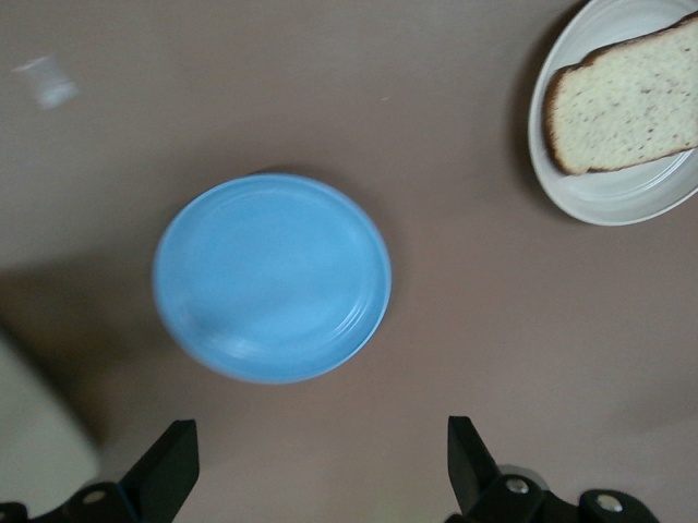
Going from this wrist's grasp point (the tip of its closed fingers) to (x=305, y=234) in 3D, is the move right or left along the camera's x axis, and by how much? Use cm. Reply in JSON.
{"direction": "left", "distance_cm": 3.0}

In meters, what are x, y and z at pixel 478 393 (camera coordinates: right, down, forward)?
(0.141, 0.144, 0.474)

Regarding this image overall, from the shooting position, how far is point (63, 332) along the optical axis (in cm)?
38.5

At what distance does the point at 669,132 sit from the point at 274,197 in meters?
0.34

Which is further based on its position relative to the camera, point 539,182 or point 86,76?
point 539,182

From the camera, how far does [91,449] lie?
0.42 m

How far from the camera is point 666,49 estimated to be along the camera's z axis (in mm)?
327

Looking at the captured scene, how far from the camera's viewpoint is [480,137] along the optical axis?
35.9 cm

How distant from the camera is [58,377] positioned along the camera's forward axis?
40.2 centimetres

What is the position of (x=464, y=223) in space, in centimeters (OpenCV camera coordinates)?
(10.3, -3.9, 38.9)

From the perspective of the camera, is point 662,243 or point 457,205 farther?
point 662,243

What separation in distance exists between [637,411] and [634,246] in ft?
0.76

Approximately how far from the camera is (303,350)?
1.346 feet

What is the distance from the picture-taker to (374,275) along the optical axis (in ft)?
1.26

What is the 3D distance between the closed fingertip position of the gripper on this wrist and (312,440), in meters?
0.34

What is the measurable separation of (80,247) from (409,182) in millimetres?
287

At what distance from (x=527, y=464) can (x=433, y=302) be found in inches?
11.12

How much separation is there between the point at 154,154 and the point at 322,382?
269 millimetres

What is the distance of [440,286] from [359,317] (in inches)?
3.34

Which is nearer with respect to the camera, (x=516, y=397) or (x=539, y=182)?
(x=539, y=182)

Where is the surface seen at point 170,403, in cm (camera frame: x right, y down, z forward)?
(-18.6, 14.1, 43.0)

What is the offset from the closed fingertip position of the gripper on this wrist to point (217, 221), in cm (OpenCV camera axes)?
(-10.1, -9.9, 18.5)

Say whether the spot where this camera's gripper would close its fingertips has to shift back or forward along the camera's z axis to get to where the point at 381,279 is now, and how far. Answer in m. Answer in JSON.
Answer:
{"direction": "forward", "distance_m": 0.218}

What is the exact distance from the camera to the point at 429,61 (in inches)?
13.00

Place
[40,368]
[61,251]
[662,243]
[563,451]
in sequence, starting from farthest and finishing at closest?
[563,451], [662,243], [40,368], [61,251]

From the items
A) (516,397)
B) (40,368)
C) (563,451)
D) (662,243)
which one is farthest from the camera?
(563,451)

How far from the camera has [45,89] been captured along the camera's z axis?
1.007 feet
